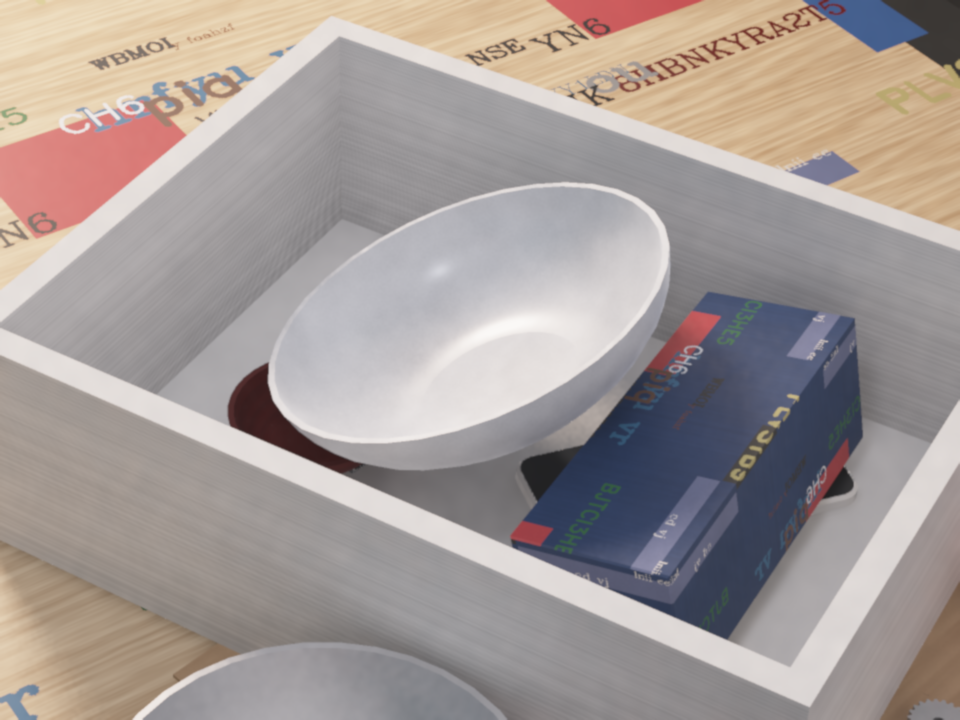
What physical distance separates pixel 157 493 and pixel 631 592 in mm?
204

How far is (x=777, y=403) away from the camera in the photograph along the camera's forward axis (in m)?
0.992

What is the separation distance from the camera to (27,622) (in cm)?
99.7

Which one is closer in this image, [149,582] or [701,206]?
[149,582]

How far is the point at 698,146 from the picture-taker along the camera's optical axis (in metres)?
1.079

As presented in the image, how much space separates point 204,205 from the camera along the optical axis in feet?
3.557

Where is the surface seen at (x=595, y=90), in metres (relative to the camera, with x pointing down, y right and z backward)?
(-0.160, 0.069, -1.331)

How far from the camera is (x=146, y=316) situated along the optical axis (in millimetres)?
1072

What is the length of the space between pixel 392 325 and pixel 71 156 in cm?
27.4

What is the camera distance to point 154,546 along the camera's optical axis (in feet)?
3.186

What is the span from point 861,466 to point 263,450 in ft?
1.061

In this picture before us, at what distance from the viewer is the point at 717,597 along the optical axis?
955 millimetres

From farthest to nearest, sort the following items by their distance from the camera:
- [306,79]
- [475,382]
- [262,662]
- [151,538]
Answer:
[306,79], [475,382], [151,538], [262,662]

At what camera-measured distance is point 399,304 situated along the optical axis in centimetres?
109.8

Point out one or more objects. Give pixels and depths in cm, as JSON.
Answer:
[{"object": "box", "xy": [708, 462], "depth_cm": 96.5}]

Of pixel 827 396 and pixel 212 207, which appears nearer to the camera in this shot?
pixel 827 396

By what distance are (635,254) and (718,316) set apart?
0.163 ft

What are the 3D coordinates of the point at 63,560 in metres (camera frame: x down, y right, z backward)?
(0.091, -0.189, -1.015)
